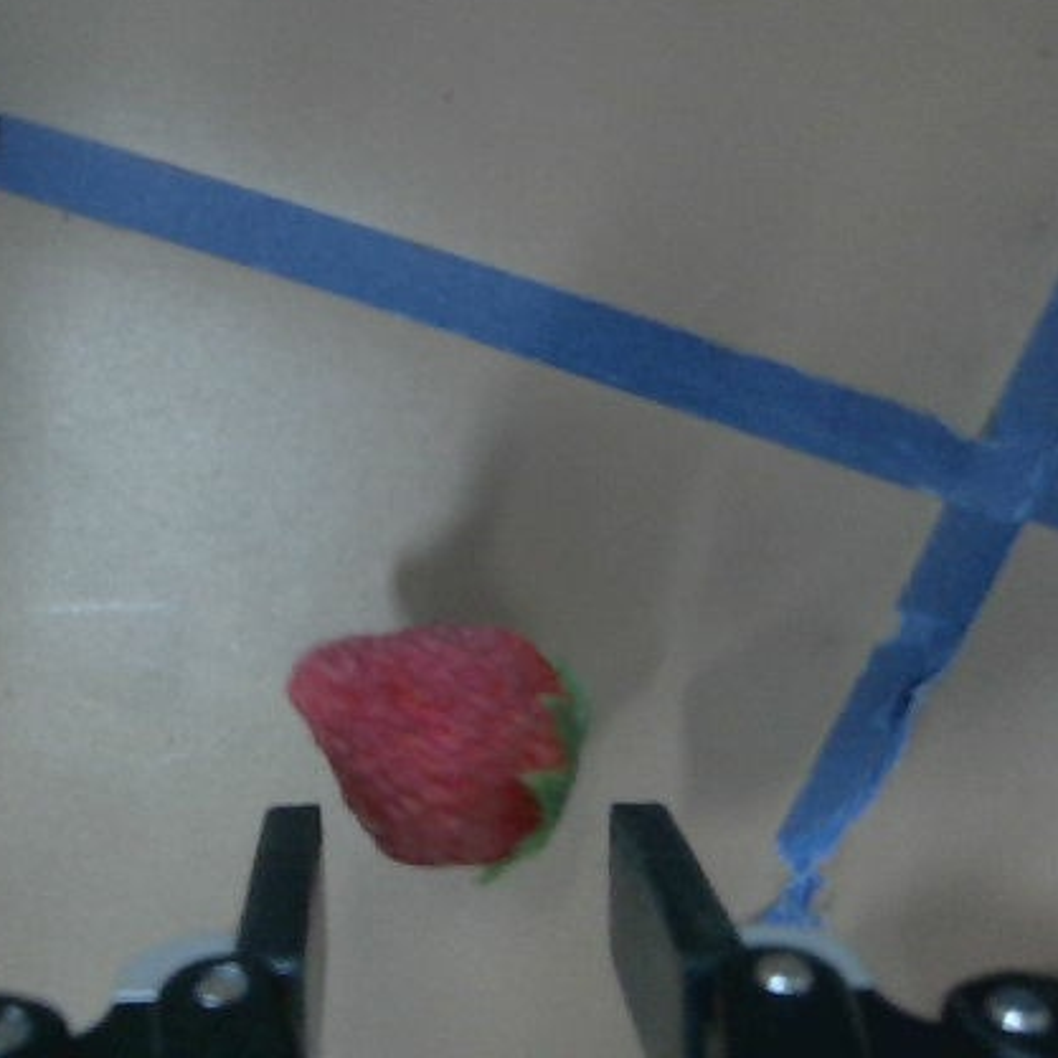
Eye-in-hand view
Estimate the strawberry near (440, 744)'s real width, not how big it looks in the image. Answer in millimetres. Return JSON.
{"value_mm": 33}
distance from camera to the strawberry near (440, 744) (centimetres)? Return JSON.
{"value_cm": 14.3}
